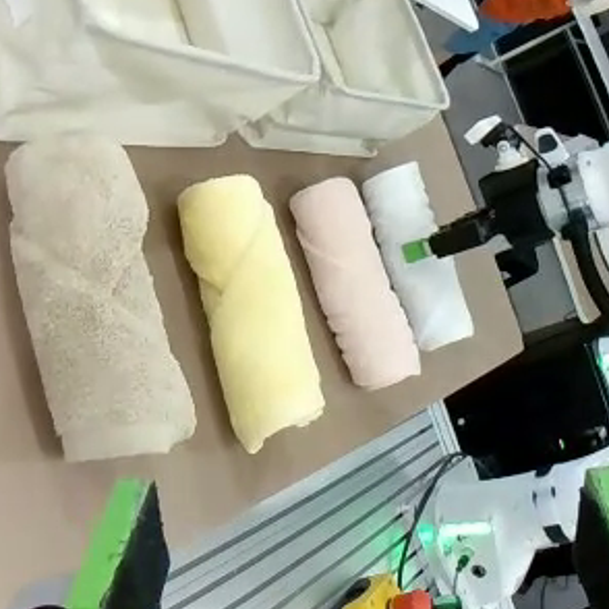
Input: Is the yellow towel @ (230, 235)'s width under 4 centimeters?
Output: no
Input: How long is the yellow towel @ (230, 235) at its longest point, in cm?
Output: 20.5 centimeters
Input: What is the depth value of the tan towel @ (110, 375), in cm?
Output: 42.2 centimeters
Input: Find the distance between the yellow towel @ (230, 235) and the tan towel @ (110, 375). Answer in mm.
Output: 193 millimeters
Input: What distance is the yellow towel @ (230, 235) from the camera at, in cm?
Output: 58.6 centimeters
